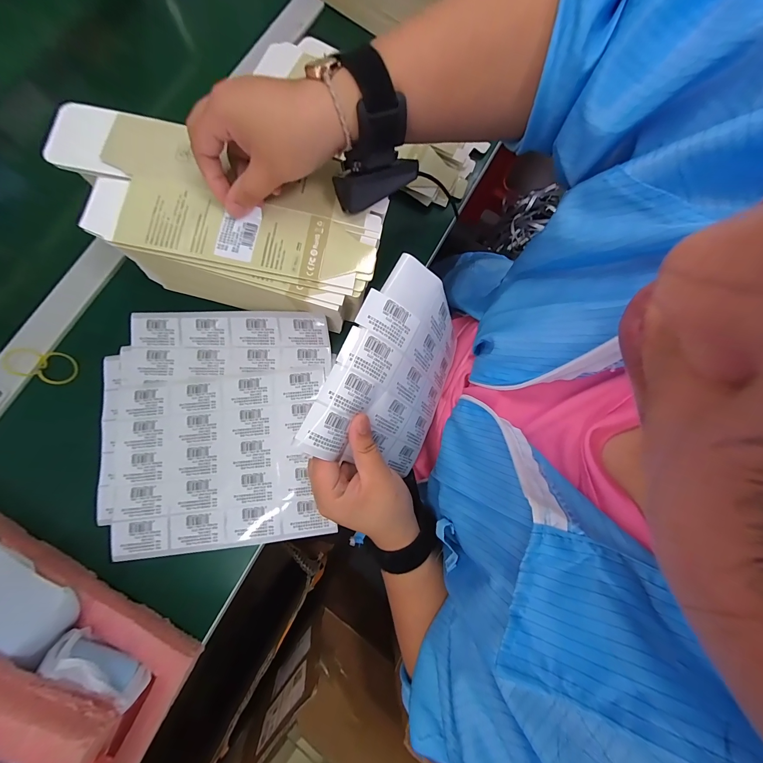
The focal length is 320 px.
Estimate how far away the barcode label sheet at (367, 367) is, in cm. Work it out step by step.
Edges: (421, 262), (320, 459)
Actual size ≈ 19.7 cm
Size in pixels = √((421 - 320)² + (459 - 262)²) = 221 px
Depth = focal length · actual size / size in pixels = 320 · 19.7 / 221 = 28.5 cm
